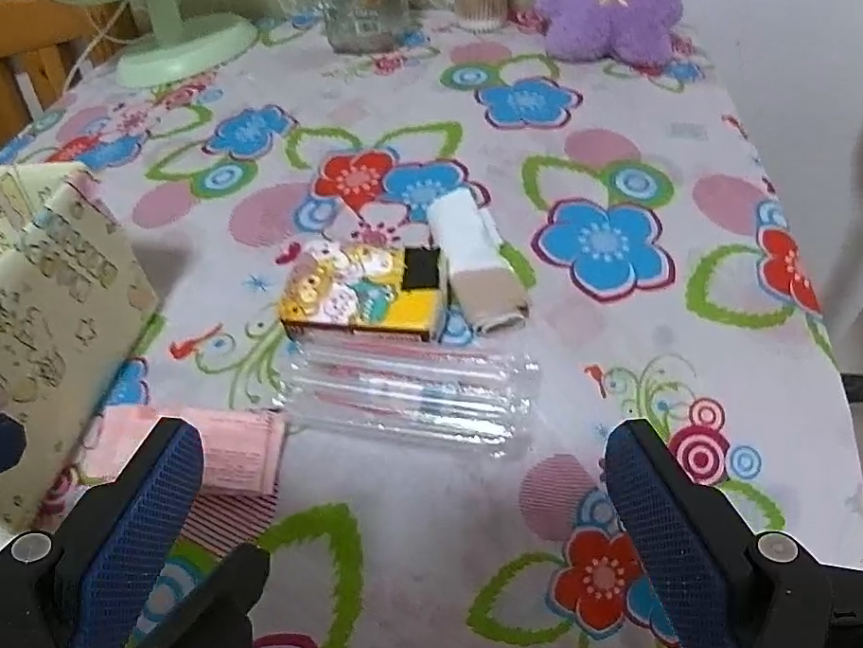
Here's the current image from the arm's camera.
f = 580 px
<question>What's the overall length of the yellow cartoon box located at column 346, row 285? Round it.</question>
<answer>3 in</answer>
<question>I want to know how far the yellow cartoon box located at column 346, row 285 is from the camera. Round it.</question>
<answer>11 in</answer>
